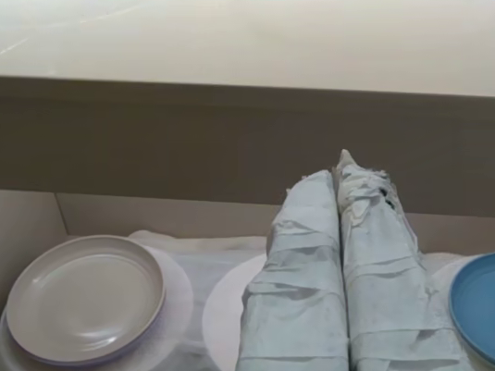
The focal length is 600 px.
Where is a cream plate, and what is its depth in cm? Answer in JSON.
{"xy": [89, 290], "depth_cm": 76.2}
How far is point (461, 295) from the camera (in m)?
0.751
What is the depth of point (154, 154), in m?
0.399
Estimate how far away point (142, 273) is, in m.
0.772
